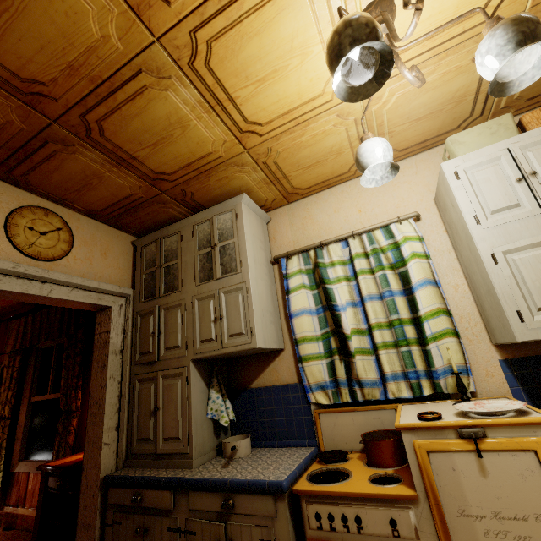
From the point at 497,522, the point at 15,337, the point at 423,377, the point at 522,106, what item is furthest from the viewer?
the point at 15,337

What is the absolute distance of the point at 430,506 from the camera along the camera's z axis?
1.20 meters

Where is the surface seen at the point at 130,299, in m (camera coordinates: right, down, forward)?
(-1.36, 0.28, 2.62)

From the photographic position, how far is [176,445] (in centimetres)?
201

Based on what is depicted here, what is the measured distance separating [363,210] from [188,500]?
2.47m

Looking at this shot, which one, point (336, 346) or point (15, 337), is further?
point (15, 337)

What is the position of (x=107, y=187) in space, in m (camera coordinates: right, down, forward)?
(-1.31, -0.67, 2.18)

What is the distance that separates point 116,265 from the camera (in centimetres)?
263

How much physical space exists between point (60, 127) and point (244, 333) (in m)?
1.77

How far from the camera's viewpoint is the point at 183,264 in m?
2.47

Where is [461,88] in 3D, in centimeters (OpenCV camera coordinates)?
(124, -118, 176)

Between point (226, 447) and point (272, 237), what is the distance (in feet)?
6.00

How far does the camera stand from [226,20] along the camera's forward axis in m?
1.26

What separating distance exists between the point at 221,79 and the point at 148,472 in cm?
263

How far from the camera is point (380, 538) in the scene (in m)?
1.26

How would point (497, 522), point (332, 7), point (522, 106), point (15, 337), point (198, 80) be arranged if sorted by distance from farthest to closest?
point (15, 337) > point (522, 106) > point (198, 80) > point (332, 7) > point (497, 522)

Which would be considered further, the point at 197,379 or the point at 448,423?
the point at 197,379

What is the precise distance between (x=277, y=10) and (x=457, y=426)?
6.81ft

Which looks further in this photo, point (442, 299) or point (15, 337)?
point (15, 337)

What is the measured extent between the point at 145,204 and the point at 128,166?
470 millimetres

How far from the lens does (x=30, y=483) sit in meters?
3.37

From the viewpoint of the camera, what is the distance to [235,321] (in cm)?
206

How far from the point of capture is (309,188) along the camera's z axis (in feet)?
8.31
